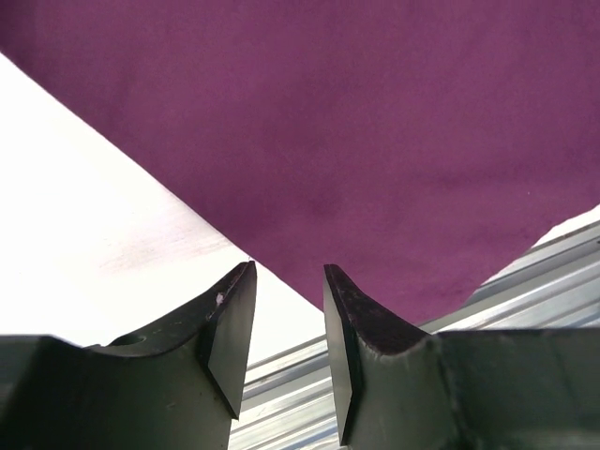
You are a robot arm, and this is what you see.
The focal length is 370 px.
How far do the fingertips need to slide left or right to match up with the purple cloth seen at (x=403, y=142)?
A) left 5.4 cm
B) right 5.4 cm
B) right 5.4 cm

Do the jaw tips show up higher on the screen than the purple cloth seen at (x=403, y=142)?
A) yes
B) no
B) no

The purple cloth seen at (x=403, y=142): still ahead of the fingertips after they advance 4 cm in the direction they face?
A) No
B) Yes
B) Yes

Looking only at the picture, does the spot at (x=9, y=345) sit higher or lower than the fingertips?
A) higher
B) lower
B) lower

